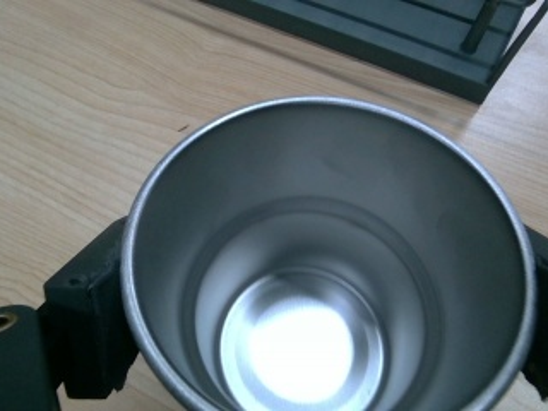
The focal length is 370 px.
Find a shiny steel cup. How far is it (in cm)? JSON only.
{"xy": [329, 286], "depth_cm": 11.8}
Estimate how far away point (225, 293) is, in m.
0.107
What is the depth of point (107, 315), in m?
0.066
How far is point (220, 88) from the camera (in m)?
0.213
